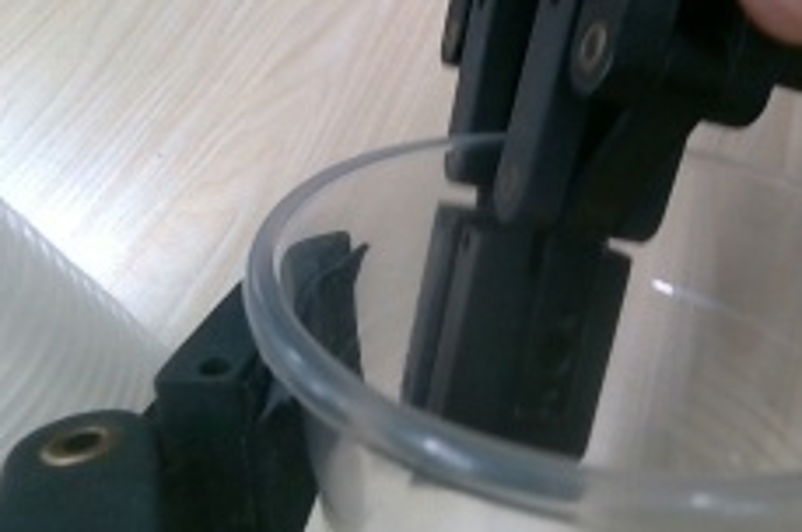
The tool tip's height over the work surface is 74 mm.
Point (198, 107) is 0 mm above the work surface.
